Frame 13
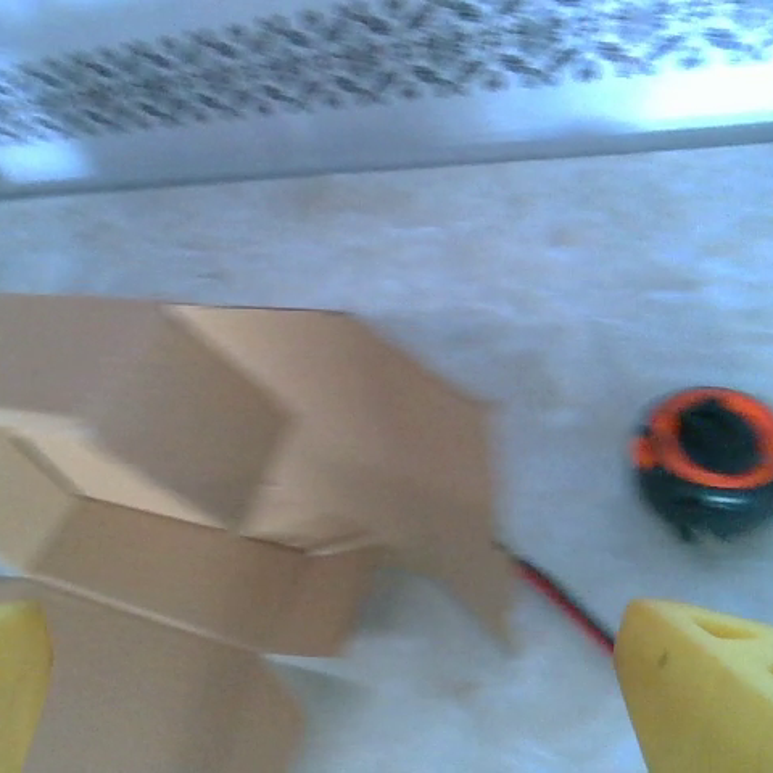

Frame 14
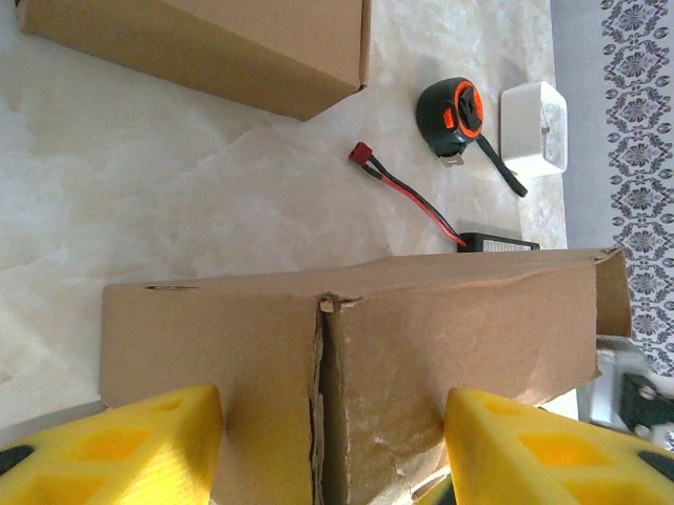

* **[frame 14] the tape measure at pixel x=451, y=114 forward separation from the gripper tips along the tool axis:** 0.265m
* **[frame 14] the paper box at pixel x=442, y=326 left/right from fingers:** right 0.025m
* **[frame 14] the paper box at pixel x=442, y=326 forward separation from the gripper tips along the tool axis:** 0.010m
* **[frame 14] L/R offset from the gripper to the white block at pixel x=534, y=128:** right 0.202m
